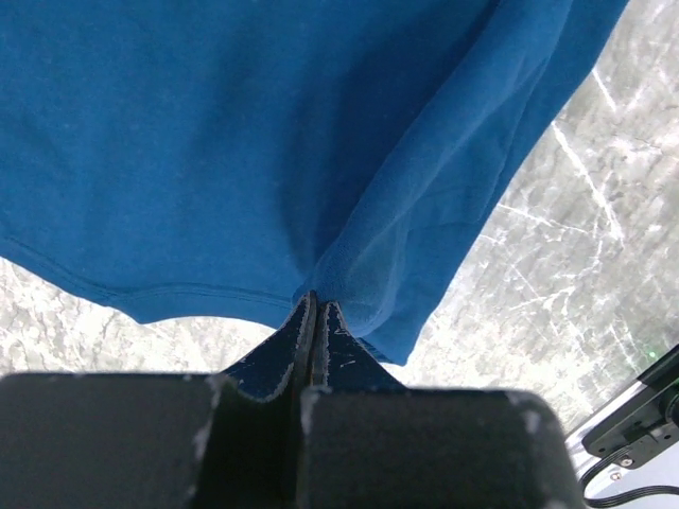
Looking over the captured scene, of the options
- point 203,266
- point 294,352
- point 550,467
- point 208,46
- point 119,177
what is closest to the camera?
point 550,467

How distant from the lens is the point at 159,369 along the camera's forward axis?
307mm

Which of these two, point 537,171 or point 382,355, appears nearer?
point 537,171

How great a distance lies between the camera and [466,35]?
0.200 metres

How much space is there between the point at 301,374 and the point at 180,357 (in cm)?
25.2

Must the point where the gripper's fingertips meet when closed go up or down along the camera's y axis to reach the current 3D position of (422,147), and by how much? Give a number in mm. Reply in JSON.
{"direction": "up", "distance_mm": 68}

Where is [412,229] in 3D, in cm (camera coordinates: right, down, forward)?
(4.4, -1.6, 24.5)

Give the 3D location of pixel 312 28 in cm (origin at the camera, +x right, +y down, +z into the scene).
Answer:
(-1.2, -11.1, 19.9)

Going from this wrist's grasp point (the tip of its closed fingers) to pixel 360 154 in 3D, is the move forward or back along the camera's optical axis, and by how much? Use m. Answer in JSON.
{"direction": "forward", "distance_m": 0.081}

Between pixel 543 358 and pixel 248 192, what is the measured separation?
0.257 meters

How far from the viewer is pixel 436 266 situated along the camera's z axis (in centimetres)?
26.0

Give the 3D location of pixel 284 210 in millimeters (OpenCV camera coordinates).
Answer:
(-31, -28, 245)

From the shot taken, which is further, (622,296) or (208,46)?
(622,296)

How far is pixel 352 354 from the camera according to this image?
9.2cm

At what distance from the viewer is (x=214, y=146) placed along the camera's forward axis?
22.7 centimetres

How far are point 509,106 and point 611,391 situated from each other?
0.905ft

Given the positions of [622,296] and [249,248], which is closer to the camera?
[249,248]

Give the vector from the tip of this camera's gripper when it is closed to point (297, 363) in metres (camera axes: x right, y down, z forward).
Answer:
(-0.003, 0.004, -0.063)

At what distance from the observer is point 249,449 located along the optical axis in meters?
0.050

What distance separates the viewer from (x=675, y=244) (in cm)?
27.6

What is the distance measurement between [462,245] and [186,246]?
0.169 meters

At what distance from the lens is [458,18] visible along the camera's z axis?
0.197 meters

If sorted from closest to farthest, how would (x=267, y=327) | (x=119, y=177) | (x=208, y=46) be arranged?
(x=208, y=46) → (x=119, y=177) → (x=267, y=327)

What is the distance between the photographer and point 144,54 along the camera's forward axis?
0.203m

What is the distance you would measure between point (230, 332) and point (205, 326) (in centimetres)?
1.8

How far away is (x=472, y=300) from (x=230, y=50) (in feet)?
0.710

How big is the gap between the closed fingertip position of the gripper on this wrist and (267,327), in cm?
15.2
